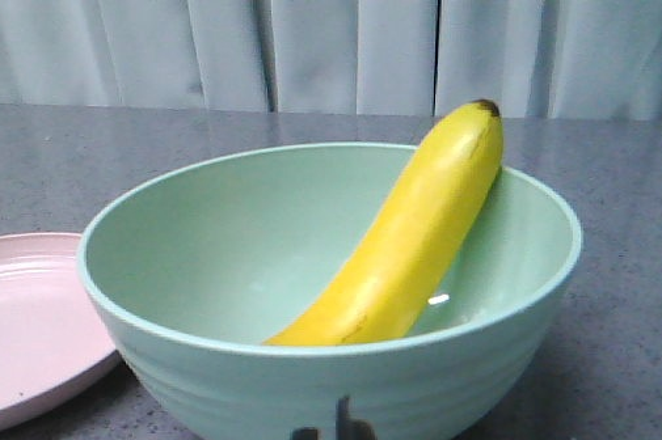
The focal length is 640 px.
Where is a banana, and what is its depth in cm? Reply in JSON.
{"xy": [379, 293], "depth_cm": 28.6}
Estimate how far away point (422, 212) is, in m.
0.29
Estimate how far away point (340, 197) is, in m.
0.36
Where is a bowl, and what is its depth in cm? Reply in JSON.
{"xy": [210, 256], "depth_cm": 33.8}
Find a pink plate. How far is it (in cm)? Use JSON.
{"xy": [5, 334], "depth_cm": 37.3}
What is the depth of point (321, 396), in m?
0.19
